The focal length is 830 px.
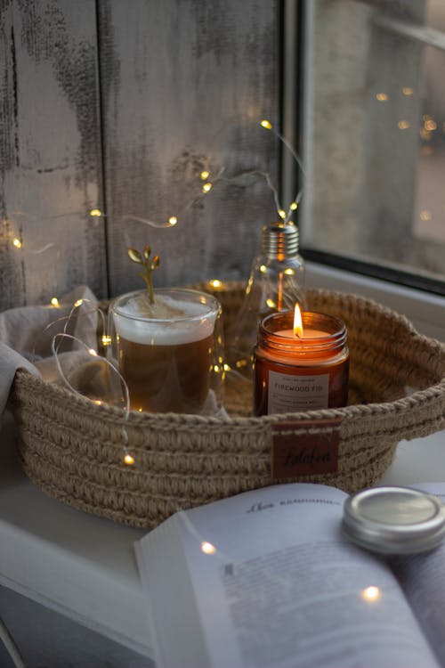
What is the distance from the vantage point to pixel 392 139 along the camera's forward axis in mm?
1205

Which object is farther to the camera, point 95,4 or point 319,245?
point 319,245

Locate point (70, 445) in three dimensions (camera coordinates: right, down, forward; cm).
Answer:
(-12, 9, 68)

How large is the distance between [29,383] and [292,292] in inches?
14.2

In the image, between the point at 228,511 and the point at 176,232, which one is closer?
the point at 228,511

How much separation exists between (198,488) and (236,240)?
51cm

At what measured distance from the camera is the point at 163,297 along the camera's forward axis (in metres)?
0.84

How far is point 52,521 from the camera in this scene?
689mm

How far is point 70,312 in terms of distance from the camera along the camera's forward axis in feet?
2.90

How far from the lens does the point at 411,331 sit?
83cm

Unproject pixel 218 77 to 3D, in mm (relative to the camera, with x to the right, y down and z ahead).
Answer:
(-5, -312, 1012)

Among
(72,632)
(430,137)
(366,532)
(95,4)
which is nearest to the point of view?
(366,532)

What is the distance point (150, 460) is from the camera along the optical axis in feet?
2.11

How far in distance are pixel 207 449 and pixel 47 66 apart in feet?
1.51

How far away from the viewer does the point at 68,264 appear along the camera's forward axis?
0.94 m

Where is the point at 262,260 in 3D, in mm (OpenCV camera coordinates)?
(46, -84, 950)

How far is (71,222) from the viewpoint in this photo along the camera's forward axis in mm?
926

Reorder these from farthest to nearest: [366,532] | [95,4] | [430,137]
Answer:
1. [430,137]
2. [95,4]
3. [366,532]

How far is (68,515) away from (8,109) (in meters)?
0.41

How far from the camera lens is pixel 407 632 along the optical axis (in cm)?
52

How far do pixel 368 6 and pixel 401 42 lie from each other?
72mm

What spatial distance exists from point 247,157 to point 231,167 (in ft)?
0.09
